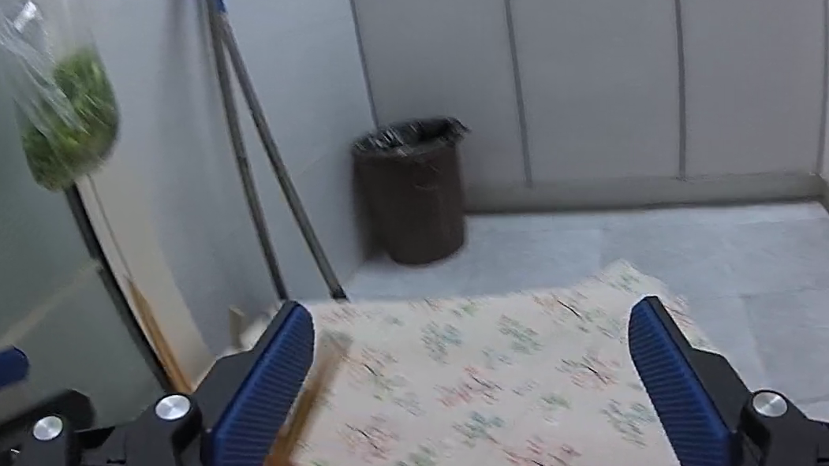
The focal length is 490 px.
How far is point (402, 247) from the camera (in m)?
1.167
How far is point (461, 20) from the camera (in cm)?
114.9
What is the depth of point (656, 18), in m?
1.038
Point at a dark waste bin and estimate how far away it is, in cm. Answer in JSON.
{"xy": [408, 163], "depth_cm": 105.3}
